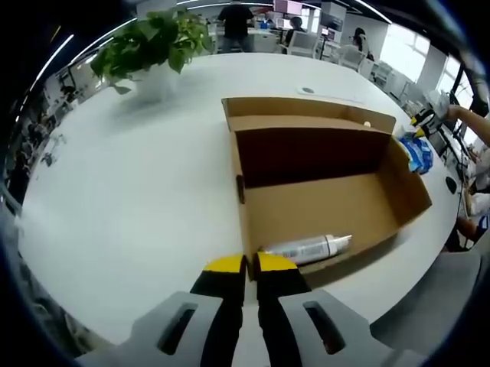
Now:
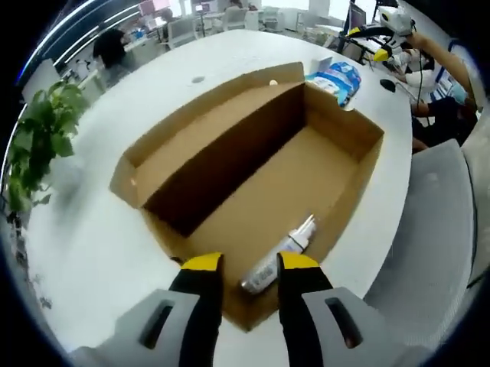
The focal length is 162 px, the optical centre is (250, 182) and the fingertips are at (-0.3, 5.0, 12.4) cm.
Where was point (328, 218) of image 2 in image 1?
[359, 246]
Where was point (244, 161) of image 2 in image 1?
[318, 165]
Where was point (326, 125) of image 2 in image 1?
[390, 181]
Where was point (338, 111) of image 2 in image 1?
[406, 171]
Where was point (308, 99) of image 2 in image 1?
[388, 149]
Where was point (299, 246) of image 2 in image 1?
[328, 252]
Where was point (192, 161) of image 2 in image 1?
[284, 131]
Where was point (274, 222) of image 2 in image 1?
[318, 223]
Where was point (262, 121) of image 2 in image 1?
[347, 144]
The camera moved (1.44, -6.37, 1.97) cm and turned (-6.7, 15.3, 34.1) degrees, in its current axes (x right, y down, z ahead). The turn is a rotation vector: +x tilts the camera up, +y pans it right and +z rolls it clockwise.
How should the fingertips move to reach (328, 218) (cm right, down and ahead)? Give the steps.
In image 1: (359, 246)
Lens distortion: too large to triangulate
Estimated depth ≈ 19.9 cm
Right of the camera ≈ 10.5 cm
Down from the camera ≈ 4.9 cm
From the fingertips = (right, down, depth) - fingertips = (10.5, 4.9, 19.9) - (-0.3, 5.0, 12.4) = (10.8, -0.1, 7.5) cm
Would closing now pinch that exact spot? no
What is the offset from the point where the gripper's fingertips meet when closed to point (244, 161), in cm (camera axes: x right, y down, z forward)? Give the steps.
In image 1: (318, 165)
Lens distortion: too large to triangulate
Estimated depth ≈ 22.9 cm
Right of the camera = (x - centre x) · depth / focal length = (244 - 250) · 22.9 / 162 = -0.8 cm
Down from the camera = (y - centre y) · depth / focal length = (161 - 182) · 22.9 / 162 = -3.0 cm
From the fingertips = (right, down, depth) - fingertips = (-0.8, -3.0, 22.9) - (-0.3, 5.0, 12.4) = (-0.5, -8.0, 10.5) cm
Would closing now pinch that exact spot? no
